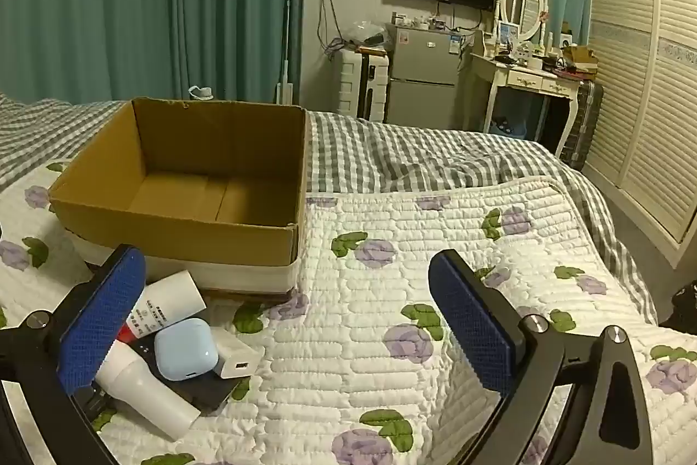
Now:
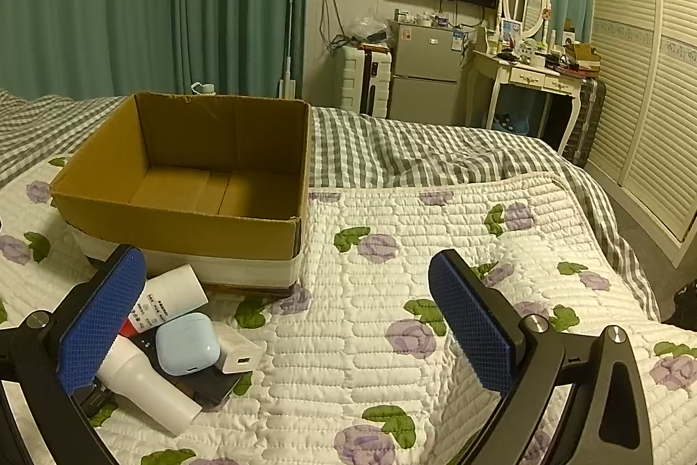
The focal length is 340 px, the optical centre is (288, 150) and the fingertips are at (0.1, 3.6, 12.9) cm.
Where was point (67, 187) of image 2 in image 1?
[66, 193]
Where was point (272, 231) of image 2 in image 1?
[270, 237]
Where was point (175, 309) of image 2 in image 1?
[173, 315]
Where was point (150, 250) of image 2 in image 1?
[149, 256]
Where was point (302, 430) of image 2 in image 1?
[300, 435]
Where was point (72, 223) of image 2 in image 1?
[71, 229]
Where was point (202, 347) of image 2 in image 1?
[200, 352]
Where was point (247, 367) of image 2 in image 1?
[245, 372]
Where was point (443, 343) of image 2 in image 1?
[440, 348]
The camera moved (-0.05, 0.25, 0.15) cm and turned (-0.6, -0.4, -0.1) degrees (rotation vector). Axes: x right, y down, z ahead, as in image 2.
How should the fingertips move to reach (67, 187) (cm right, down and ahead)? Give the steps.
Match in image 1: (66, 193)
Lens distortion: too large to triangulate
Depth by eye ≈ 26.6 cm
Right of the camera ≈ -20.4 cm
Down from the camera ≈ 3.4 cm
Offset = (right, down, depth) - fingertips = (-20.4, 3.4, 26.6) - (0.1, 3.6, 12.9) = (-20.5, -0.2, 13.7) cm
Between the fingers? no
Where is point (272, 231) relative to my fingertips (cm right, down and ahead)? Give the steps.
Match in image 1: (270, 237)
Lens distortion: small
With the camera's turn undone = (270, 237) rotated by (0.6, 0.4, 0.1) degrees = (272, 233)
Parallax in y = 233 - 231 = 2 px, too small to triangulate
Depth by eye ≈ 23.5 cm
Right of the camera = (x - centre x) · depth / focal length = (272 - 288) · 23.5 / 340 = -1.1 cm
Down from the camera = (y - centre y) · depth / focal length = (231 - 150) · 23.5 / 340 = 5.6 cm
Offset = (right, down, depth) - fingertips = (-1.1, 5.6, 23.5) - (0.1, 3.6, 12.9) = (-1.2, 2.0, 10.6) cm
Between the fingers? no
